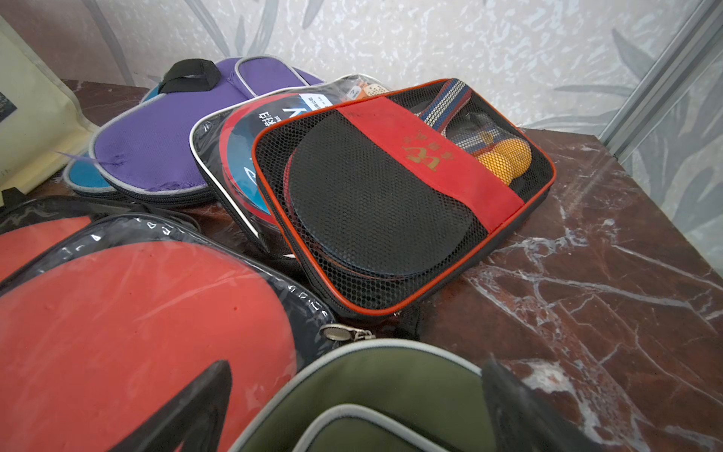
**Relative to the claw's center line in the wrist camera, how far up or down is the black strap at [194, 74]? Give it in centimetres. Use a full sentence.**
The up/down offset of the black strap at [194, 74] from the tool axis, in the end effector's frame, is 10.4cm up.

**Should you shift left or right to be lined up with the black strap at [194, 74]? Use a full sentence.**
To center on the black strap at [194, 74], the arm must translate left.

